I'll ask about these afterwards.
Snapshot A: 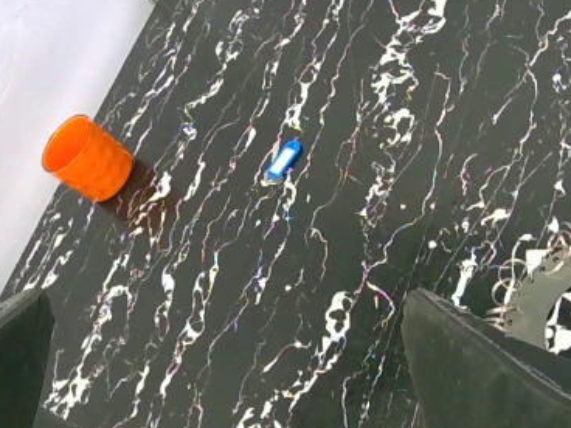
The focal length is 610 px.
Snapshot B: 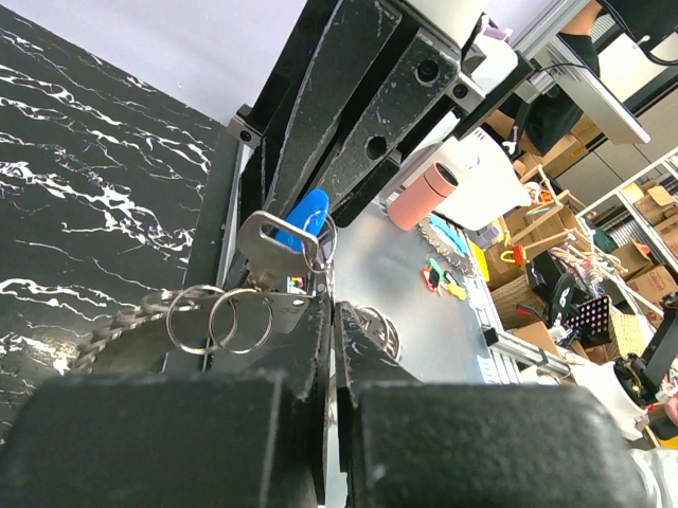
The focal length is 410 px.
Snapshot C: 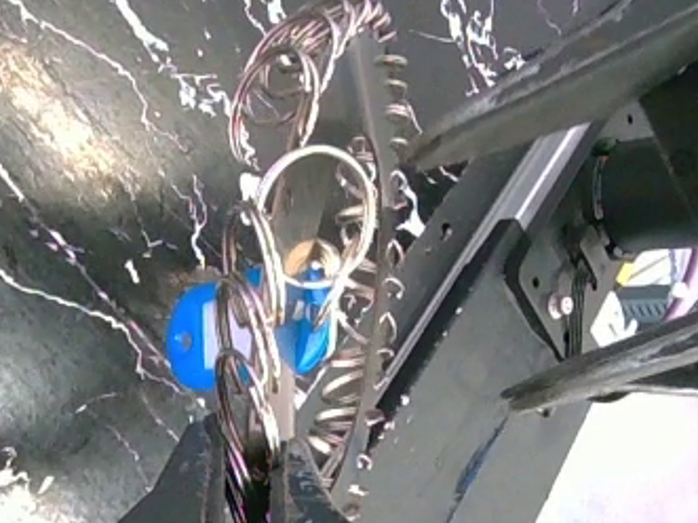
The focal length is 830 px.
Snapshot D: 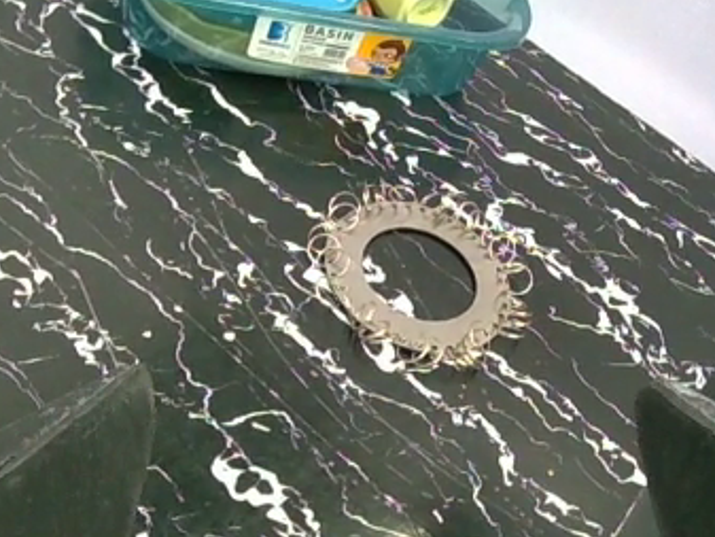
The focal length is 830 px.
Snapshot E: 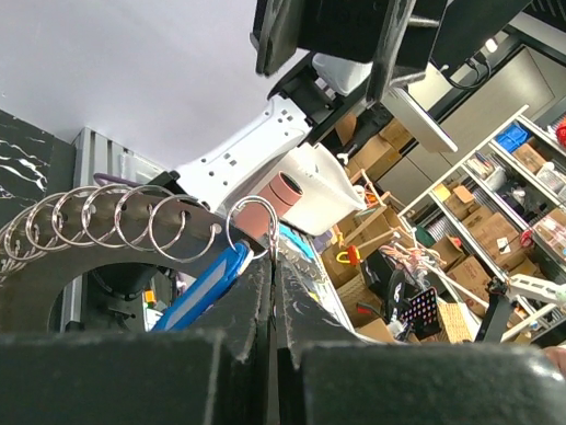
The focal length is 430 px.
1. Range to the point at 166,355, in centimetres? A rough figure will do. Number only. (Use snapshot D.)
49
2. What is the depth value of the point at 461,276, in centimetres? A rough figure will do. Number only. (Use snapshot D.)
60
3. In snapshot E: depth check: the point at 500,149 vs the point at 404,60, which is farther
point at 500,149
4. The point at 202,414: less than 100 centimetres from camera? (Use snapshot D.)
yes
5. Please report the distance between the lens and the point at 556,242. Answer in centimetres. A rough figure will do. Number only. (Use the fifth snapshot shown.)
362
